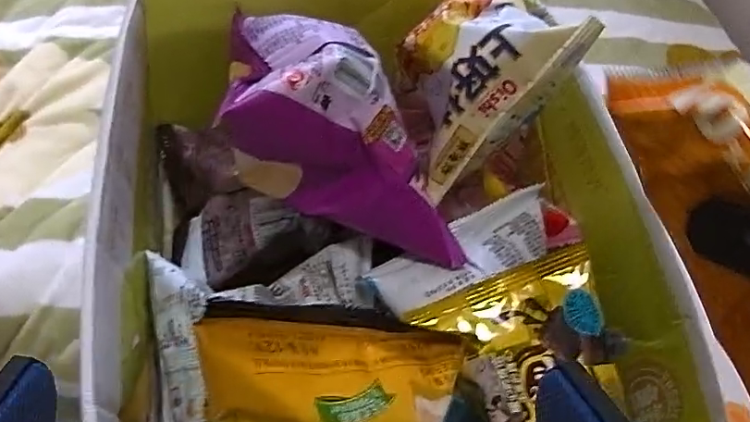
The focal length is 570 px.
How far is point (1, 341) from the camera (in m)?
0.468
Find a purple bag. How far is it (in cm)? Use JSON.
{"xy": [311, 121], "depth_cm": 21.8}
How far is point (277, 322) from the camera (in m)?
0.147
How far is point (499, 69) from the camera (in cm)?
23.9
